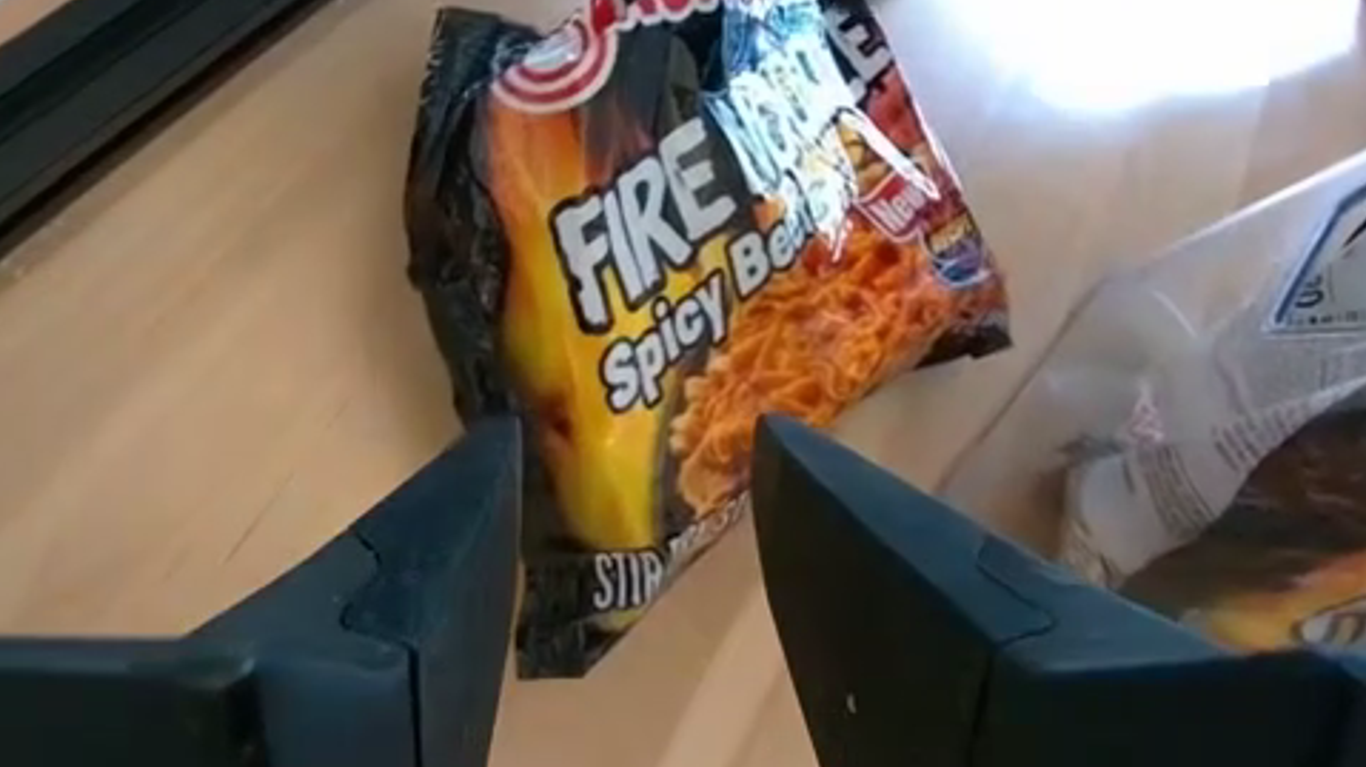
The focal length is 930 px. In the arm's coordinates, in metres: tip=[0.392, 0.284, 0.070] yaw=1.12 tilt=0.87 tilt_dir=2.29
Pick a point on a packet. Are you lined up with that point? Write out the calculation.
Packet: at (700, 255)
Spot straight below the gripper: (444, 541)
Offset right in the picture ≈ 0.028 m
Offset up in the picture ≈ 0.043 m
Picture right, in the arm's axes = (cos(yaw), sin(yaw)) = (cos(1.12), sin(1.12)) = (0.436, 0.900)
Picture up, in the arm's axes = (-sin(yaw), cos(yaw)) = (-0.900, 0.436)
Move = offset right × picture right + offset up × picture up = 0.028 × (0.436, 0.900) + 0.043 × (-0.900, 0.436) = (-0.026, 0.044) m
Goal = tip + move = (0.392, 0.284) + (-0.026, 0.044) = (0.366, 0.328) m
Distance to move = √((-0.026)² + 0.044²) = 0.051 m
Lined up (within 0.02 m)? 0.051 ≥ 0.02, so no
